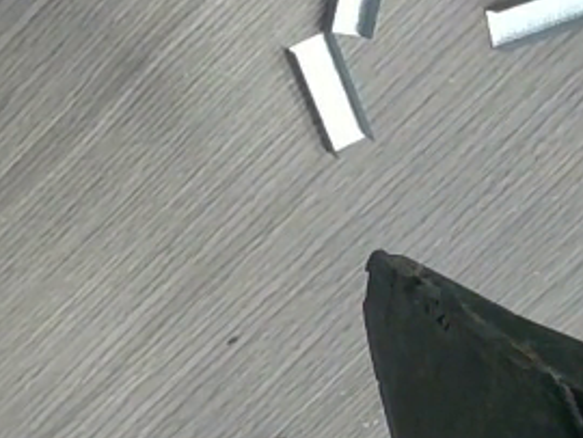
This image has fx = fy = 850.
(1) So is the spot at (424, 74) further from the camera than 200 mm, would you say? Reply YES or NO.
Solution: YES
(2) The staples at (329, 93) to the spot at (424, 74), how far, in millimeters? Just the number.
Solution: 30
(3) How much distance lies between the spot at (264, 165) and the spot at (560, 259), point to point, in millimeters? Just the number.
Solution: 108
(4) Guess how far the staples at (329, 93) is from the lens. I need it in millimeters. Just the number.
Solution: 256
(5) Say which is more distant from the camera: the spot at (560, 259) or the spot at (264, 165).
Solution: spot at (560, 259)
